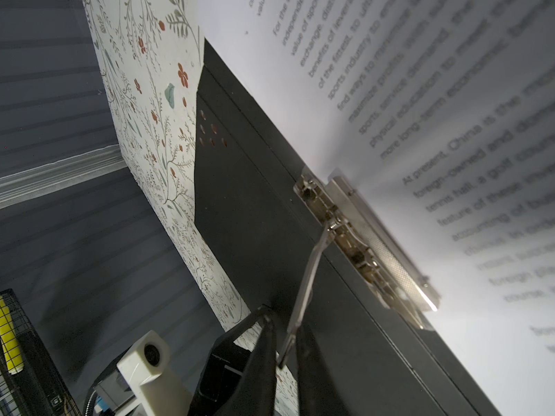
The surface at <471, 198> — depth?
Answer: 7.5 centimetres
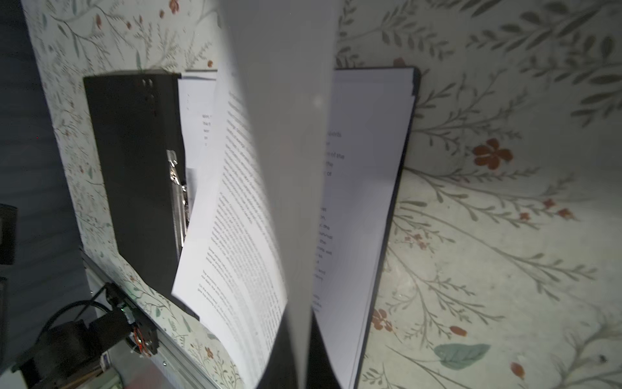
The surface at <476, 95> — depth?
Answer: 10.8 centimetres
